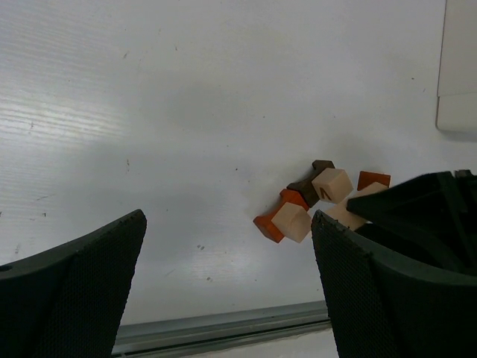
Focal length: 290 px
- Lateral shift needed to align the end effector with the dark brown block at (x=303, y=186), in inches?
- Right: 3.3 in
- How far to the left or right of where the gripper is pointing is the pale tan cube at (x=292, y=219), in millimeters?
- Right: 62 mm
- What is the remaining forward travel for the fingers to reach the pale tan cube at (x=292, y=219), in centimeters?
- 8.5 cm
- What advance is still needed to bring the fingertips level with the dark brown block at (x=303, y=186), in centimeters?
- 13.8 cm
